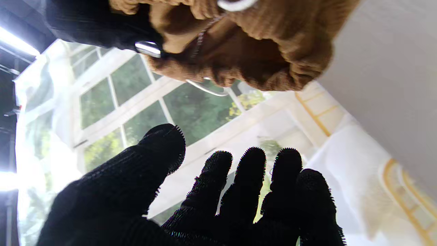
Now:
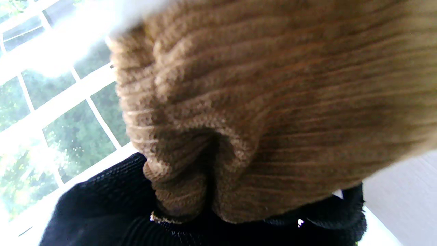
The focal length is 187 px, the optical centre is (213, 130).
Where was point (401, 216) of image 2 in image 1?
out of view
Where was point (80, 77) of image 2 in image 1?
[155, 78]
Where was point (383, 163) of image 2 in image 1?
moved
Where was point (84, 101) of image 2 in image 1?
[157, 100]
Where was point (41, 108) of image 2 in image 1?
[123, 104]
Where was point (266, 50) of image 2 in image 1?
out of view
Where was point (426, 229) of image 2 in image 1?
out of view
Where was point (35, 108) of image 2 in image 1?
[119, 104]
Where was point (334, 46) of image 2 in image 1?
out of view
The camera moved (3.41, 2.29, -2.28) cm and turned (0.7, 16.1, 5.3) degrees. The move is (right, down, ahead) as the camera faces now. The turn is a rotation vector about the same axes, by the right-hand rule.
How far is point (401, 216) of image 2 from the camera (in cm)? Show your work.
In image 1: out of view, so can't triangulate
Depth ≈ 34.5 cm
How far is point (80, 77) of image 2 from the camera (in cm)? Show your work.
In image 1: (155, 78)
Lens distortion: small
Without the rotation = (155, 78) rotated by (-0.7, -16.1, -5.3) degrees = (85, 82)
Shift in x = 85 − 80 = 5 px, too small to triangulate
Depth ≈ 58.3 cm
